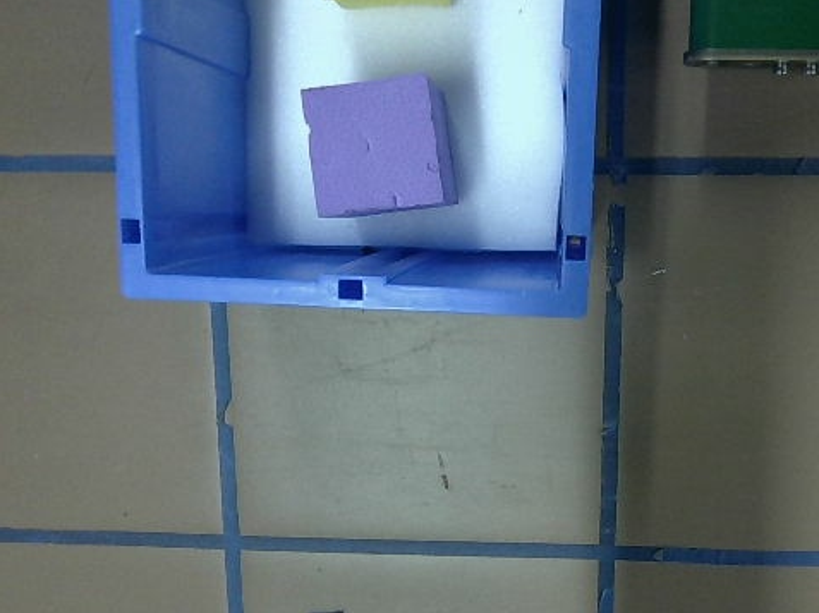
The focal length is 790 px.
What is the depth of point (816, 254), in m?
0.45
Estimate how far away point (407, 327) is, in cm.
47.6
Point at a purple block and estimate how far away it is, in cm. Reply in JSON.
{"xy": [378, 139], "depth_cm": 38.3}
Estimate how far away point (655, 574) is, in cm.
49.5
